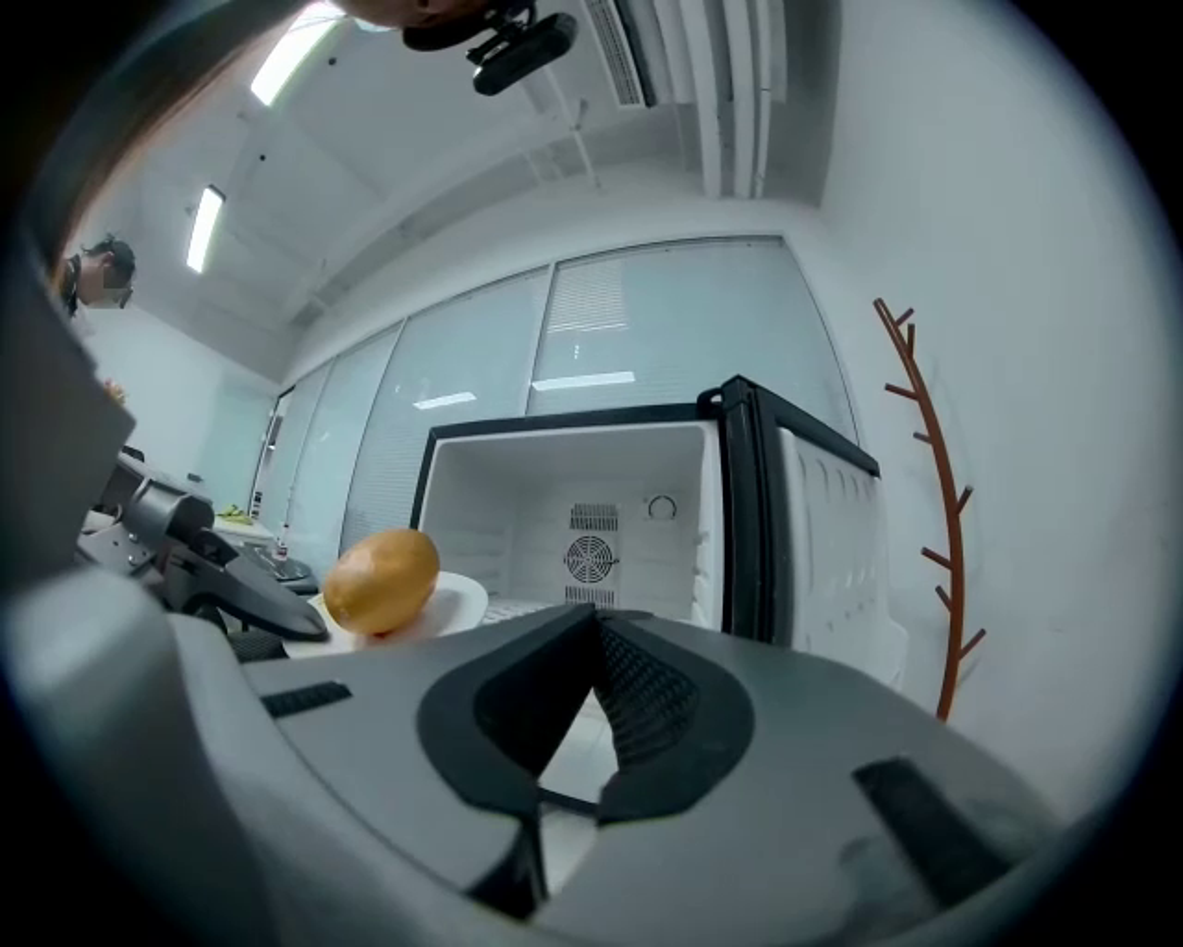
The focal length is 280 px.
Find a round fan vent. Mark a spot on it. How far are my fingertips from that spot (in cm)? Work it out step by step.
Where the fingertips would meet: at (575, 601), depth ≈ 10.7 cm
Round fan vent: at (588, 557), depth ≈ 45.6 cm
Ahead = object depth - fingertip depth = 45.6 - 10.7 = 34.9 cm
Right of the fingertips ≈ 0.0 cm
Down from the fingertips ≈ 9.3 cm
Total distance = sqrt(ahead^2 + right^2 + down^2) = sqrt(34.9^2 + 0.0^2 + 9.3^2) = 36.1 cm
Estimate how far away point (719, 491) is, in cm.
23.8
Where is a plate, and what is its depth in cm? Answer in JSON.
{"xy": [457, 603], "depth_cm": 19.2}
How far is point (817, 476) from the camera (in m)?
0.25
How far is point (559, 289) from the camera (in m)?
1.08
